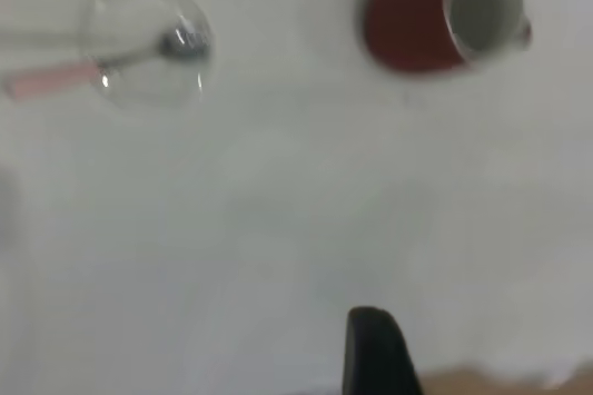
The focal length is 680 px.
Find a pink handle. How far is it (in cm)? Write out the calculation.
Position in the image: (29, 85)
Edge pixels: (5, 90), (100, 69)
Apparent span = √((100 - 5)² + (90 - 69)²) = 97 px
Actual span ≈ 6.0 cm
Distance = focal length · actual span / apparent span = 680 · 6.0 / 97 = 42.1 cm
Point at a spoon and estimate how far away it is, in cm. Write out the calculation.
Position in the image: (185, 42)
Edge pixels: (6, 92), (210, 34)
Apparent span = √((210 - 6)² + (92 - 34)²) = 212 px
Actual span ≈ 14.4 cm
Distance = focal length · actual span / apparent span = 680 · 14.4 / 212 = 46.2 cm
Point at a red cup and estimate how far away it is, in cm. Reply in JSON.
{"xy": [450, 12], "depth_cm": 46.0}
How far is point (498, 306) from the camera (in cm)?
63.9
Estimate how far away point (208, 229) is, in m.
0.493
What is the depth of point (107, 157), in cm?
45.3
